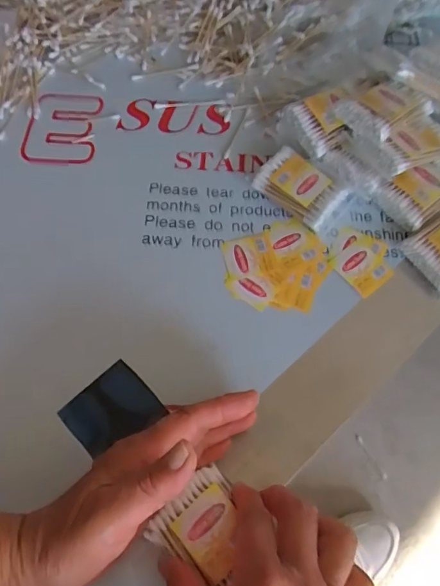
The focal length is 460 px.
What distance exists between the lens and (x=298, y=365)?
0.352 meters

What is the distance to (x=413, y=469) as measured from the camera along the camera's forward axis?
2.492 ft

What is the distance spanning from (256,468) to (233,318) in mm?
116

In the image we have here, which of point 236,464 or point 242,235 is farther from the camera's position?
point 242,235

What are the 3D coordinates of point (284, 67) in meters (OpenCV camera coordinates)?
(0.067, -0.234, 0.480)

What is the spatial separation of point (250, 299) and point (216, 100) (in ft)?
0.728

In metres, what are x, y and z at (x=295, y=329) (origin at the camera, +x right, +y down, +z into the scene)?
(0.060, 0.029, 0.368)

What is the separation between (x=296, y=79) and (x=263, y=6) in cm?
10.1

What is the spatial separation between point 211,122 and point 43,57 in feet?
0.660

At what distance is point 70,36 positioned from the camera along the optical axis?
1.669ft

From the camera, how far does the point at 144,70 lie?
49.0cm

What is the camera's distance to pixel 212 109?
468 mm

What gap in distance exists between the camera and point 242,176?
42.9cm

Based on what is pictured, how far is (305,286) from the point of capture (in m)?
0.386

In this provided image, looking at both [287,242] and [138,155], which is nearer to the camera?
[287,242]

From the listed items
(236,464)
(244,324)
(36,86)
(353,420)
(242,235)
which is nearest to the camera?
(236,464)

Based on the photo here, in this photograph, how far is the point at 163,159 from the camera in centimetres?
44.2

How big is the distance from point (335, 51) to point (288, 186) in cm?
17.4

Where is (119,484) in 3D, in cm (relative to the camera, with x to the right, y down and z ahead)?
(-5.1, 9.8, 23.6)

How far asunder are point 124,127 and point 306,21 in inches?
8.95

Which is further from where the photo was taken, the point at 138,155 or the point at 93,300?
the point at 138,155

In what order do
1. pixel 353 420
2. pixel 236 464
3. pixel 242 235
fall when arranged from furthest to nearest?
pixel 353 420
pixel 242 235
pixel 236 464

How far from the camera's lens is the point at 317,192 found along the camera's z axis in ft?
1.331
